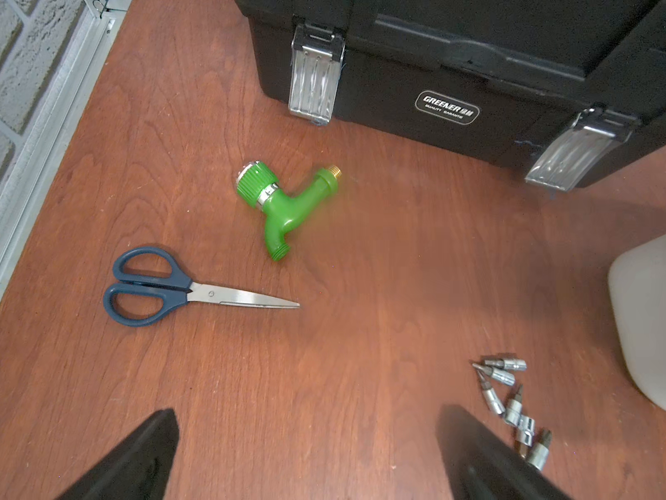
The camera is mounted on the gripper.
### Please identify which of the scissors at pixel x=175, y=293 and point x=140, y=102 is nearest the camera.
scissors at pixel x=175, y=293

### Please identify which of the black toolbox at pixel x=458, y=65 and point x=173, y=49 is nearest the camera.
black toolbox at pixel x=458, y=65

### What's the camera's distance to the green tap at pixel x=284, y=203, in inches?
10.2

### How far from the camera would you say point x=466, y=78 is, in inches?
10.1

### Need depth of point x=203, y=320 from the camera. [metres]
0.238

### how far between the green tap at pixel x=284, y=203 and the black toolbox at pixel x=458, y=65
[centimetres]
17.9

